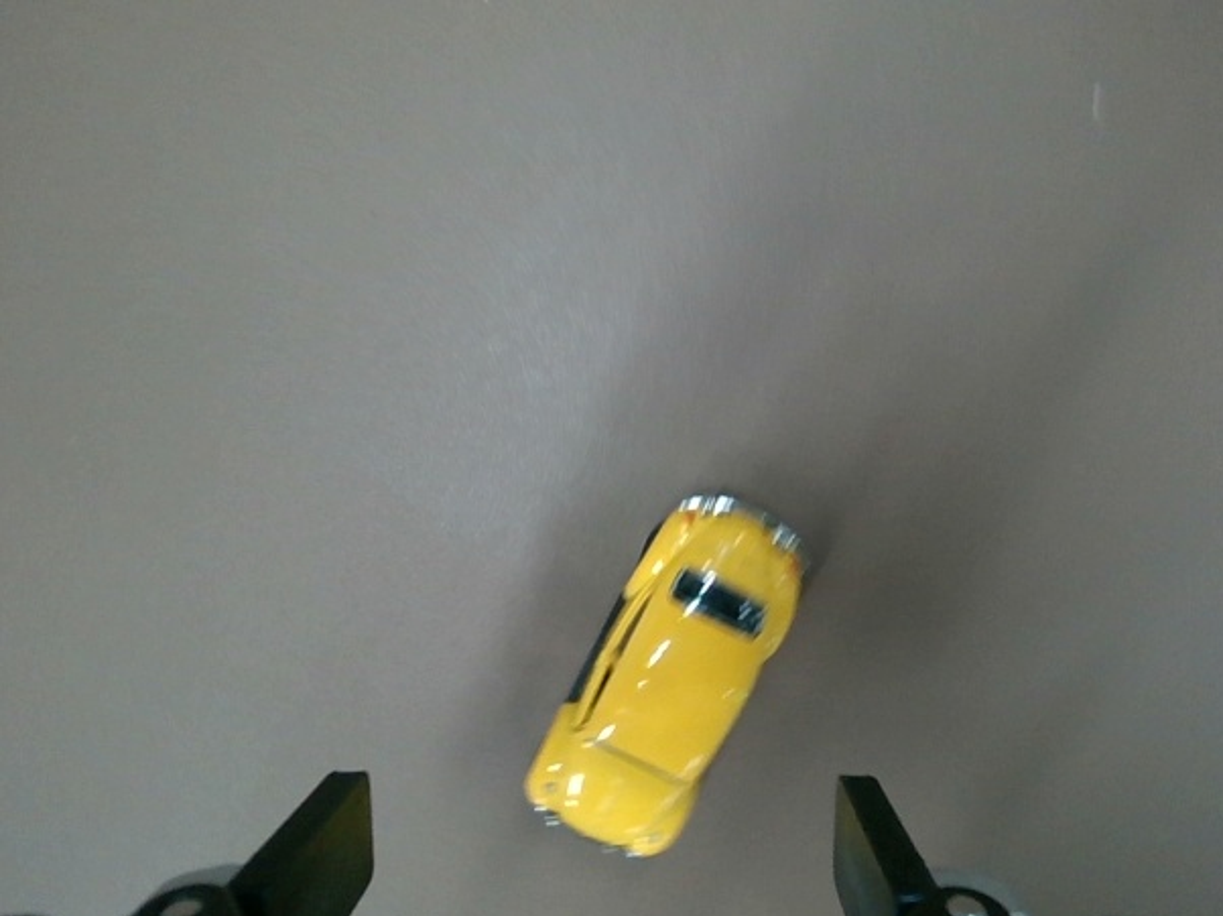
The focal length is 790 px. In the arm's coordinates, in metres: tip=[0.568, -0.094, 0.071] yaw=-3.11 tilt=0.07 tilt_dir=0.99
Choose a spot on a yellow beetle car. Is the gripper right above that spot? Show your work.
Yellow beetle car: at (705, 604)
Going straight down, the gripper lands at: (626, 698)
Error right in the picture ≈ 0.022 m
Error up in the picture ≈ 0.025 m
Picture right, in the arm's axes = (cos(yaw), sin(yaw)) = (cos(-3.11), sin(-3.11)) = (-1.000, -0.032)
Picture up, in the arm's axes = (-sin(yaw), cos(yaw)) = (0.032, -1.000)
Move = error right × picture right + error up × picture up = 0.022 × (-1.000, -0.032) + 0.025 × (0.032, -1.000) = (-0.021, -0.026) m
Goal = tip + move = (0.568, -0.094) + (-0.021, -0.026) = (0.547, -0.120) m
Length of the move = √((-0.021)² + (-0.026)²) = 0.033 m
Lined up (within 0.02 m)? 0.033 ≥ 0.02, so no
